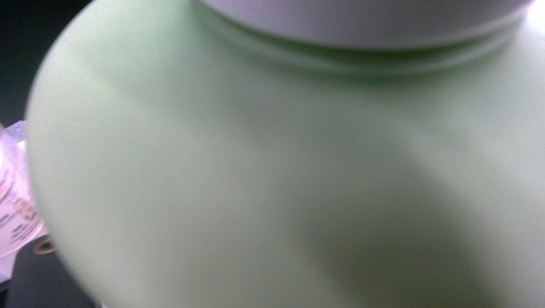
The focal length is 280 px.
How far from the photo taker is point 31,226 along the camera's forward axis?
0.598 feet

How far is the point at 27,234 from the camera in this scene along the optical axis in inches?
7.14
